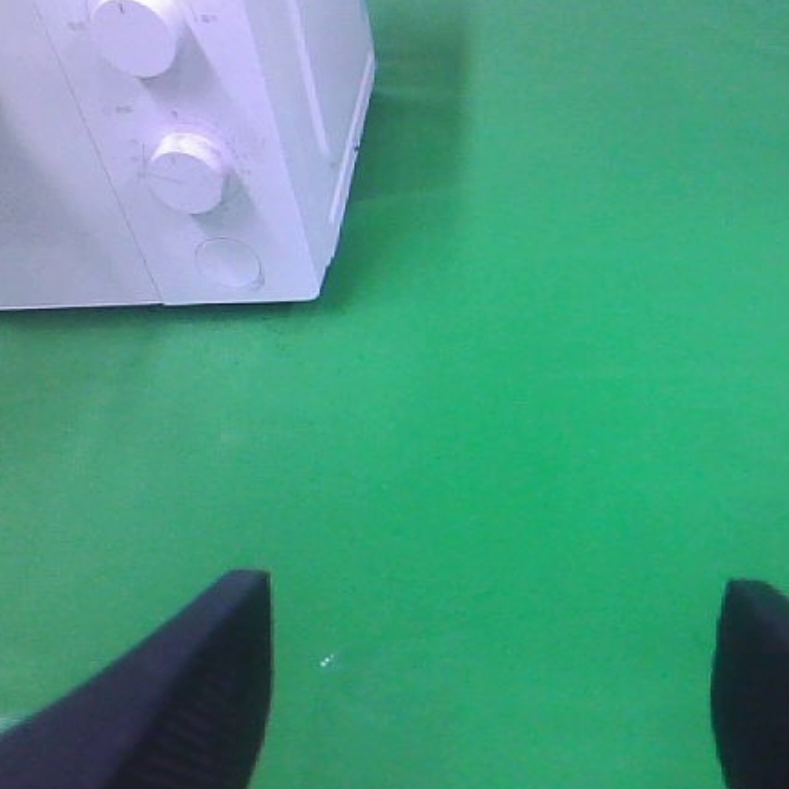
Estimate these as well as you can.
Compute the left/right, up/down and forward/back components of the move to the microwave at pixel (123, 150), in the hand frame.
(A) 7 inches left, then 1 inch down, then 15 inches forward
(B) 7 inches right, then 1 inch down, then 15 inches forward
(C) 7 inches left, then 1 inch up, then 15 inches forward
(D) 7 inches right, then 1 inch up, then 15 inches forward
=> C
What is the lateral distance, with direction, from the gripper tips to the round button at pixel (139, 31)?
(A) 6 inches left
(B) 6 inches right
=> A
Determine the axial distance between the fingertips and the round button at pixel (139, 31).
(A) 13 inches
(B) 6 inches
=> A
